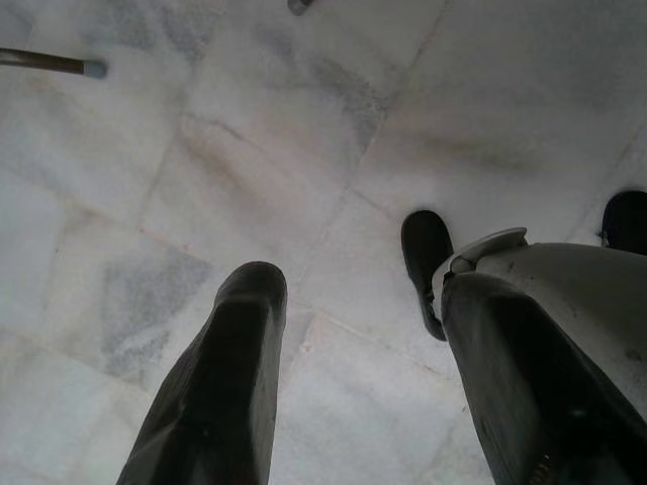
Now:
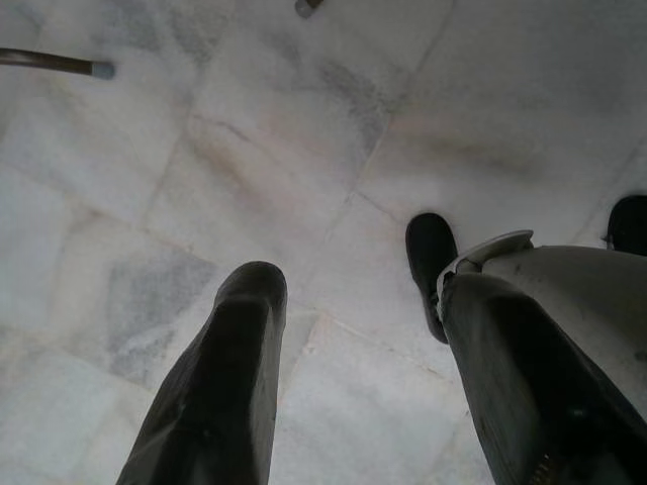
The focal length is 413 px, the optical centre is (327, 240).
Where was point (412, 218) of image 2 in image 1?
[408, 216]
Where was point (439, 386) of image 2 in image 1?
[435, 383]
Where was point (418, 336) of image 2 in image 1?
[414, 334]
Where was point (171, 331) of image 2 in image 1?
[167, 332]
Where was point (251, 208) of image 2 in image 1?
[246, 207]
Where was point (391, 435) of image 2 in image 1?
[388, 433]
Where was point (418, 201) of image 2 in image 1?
[413, 199]
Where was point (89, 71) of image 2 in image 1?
[81, 70]
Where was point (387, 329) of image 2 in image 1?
[383, 327]
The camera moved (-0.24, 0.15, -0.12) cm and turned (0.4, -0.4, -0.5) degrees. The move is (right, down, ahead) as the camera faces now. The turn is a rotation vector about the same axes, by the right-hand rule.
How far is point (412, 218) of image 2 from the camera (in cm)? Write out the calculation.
Same point in image 1: (408, 216)
Lens distortion: small
With the camera's turn undone = (408, 216) rotated by (-0.4, 0.4, 0.5) degrees = (411, 220)
Disparity in y = 220 − 218 = 2 px, too small to triangulate
Depth ≈ 62.7 cm
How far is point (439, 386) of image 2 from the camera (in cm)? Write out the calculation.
Same point in image 1: (435, 383)
Lens distortion: small
With the camera's turn undone = (435, 383) rotated by (-0.4, 0.4, 0.5) degrees = (437, 387)
Disparity in x = 437 − 439 = -2 px, too small to triangulate
Depth ≈ 65.1 cm
